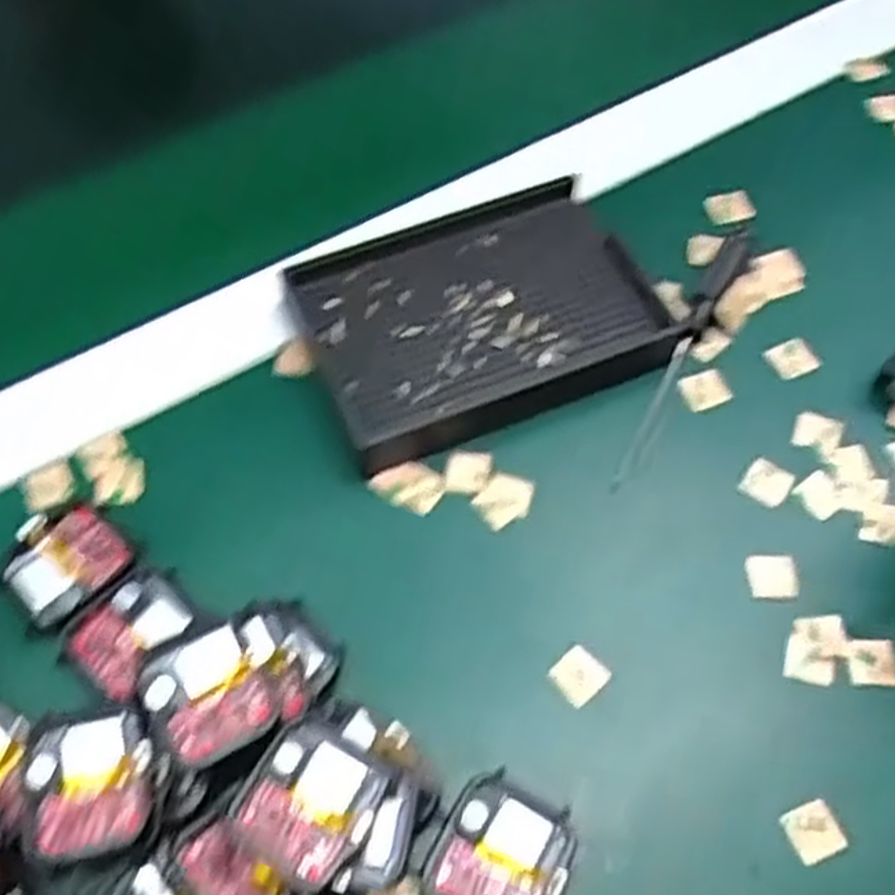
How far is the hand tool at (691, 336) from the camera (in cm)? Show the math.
Edge pixels: (749, 228), (610, 484)
Actual span across the view ≈ 11.7 cm
Apparent span = √((749 - 610)² + (484 - 228)²) = 291 px
Focal length ≈ 1030 px
Distance from the camera = focal length · actual span / apparent span = 1030 · 11.7 / 291 = 41.4 cm
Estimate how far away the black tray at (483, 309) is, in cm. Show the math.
Edge pixels: (318, 382), (635, 262)
Actual span across the view ≈ 13.7 cm
Apparent span = √((635 - 318)² + (382 - 262)²) = 339 px
Distance from the camera = focal length · actual span / apparent span = 1030 · 13.7 / 339 = 41.6 cm
